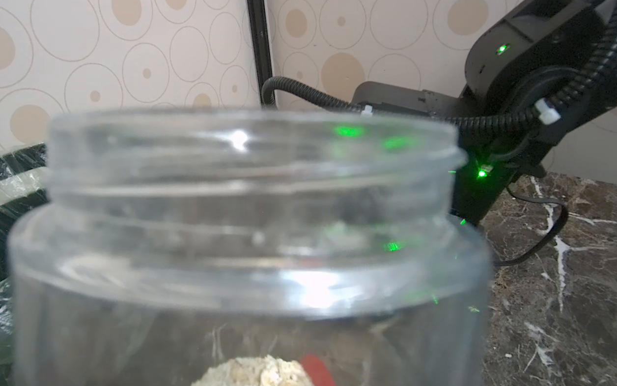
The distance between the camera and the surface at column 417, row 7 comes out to 64 cm.
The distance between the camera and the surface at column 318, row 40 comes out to 76 cm.
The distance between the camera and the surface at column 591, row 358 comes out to 38 cm.
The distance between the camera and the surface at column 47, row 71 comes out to 44 cm.
